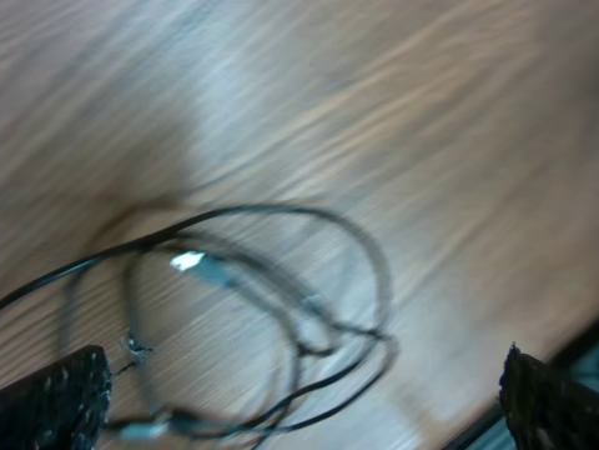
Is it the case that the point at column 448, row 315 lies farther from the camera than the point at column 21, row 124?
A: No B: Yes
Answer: B
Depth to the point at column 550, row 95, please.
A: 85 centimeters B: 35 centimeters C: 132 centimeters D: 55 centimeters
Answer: B
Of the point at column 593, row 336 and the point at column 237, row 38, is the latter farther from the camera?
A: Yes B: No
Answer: B
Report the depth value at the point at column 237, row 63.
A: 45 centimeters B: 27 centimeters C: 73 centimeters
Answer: B
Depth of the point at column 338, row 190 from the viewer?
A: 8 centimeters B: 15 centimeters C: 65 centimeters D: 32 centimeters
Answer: D
